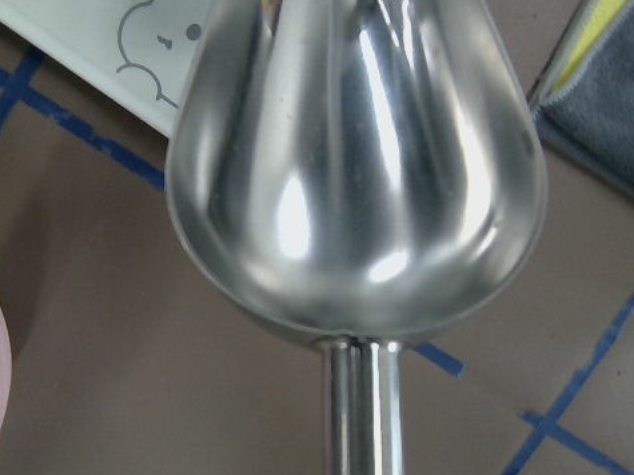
Comparing the point at (333, 388) with the point at (118, 199), the object at greater depth is the point at (118, 199).
Between the point at (112, 391) and the point at (422, 194), the more distant from the lens is the point at (112, 391).
Relative to the camera, the point at (39, 70) sits at a depth of 35.9 cm.
The point at (355, 227) lies at roughly 12.2 cm from the camera.
Relative to the camera, the point at (471, 258) sits at a depth of 12.8 cm.
The segment joining the point at (118, 199) and the point at (39, 70) has a length of 8.5 cm.
